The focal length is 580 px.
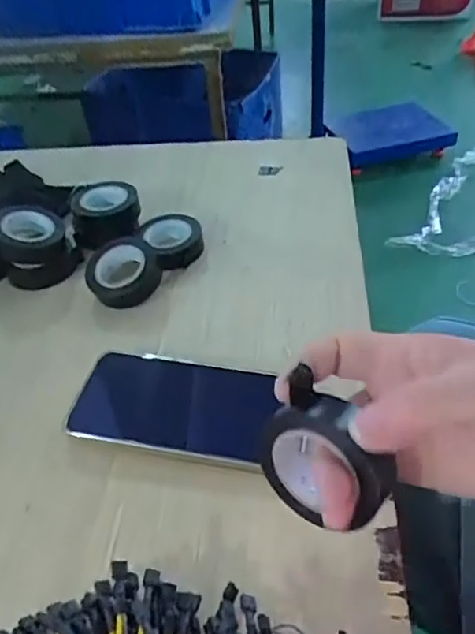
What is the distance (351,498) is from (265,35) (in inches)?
98.90

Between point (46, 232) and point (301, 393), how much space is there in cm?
35.9

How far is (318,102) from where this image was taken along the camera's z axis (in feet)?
6.428

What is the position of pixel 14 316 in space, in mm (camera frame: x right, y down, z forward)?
(-183, 0, 479)

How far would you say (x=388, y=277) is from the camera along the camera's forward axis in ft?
5.313

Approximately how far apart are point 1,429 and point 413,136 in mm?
2066

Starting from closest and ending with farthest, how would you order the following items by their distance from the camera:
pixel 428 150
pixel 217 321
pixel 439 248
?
pixel 217 321, pixel 439 248, pixel 428 150

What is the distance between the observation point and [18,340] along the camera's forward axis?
45.5 cm

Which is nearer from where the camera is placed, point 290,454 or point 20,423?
point 290,454

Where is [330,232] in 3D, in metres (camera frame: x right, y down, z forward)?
(0.087, -0.079, 0.540)

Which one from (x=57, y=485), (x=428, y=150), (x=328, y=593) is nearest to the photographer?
(x=328, y=593)

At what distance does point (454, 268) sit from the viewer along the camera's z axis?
1.632m

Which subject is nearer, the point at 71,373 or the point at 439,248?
the point at 71,373

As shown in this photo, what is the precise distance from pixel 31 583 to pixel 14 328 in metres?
0.210

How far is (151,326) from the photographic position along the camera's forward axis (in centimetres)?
46.8

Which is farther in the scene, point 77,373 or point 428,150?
point 428,150

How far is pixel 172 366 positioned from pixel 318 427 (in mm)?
192

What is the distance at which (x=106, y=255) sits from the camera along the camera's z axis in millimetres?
508

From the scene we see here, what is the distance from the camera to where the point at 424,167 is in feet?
7.108

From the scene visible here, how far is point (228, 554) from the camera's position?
323mm

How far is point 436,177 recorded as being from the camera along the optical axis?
2219mm

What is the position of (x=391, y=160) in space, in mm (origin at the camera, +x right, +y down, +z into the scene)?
(571, -577, 2139)

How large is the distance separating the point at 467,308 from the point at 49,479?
1.366 m
